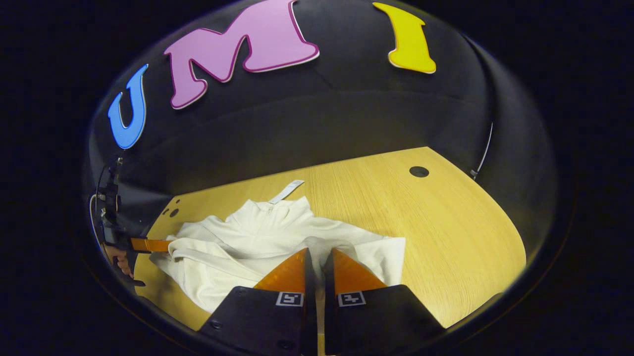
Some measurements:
Input: The garment at <257, 237> nearer to the lens than point <336, 292>? Yes or no?
Output: no
Input: How far is point <271, 246> from where the picture was taken? [mm]
Output: 268 mm
Input: Can you tell if point <346, 269> is closer to the camera than point <288, 222>? Yes or no?
Output: yes
Input: Given point <257, 217> and point <263, 282>, return the one closer to the camera.
Output: point <263, 282>
Input: How far does the camera sit from point <226, 117>? [mm]
Output: 305 mm
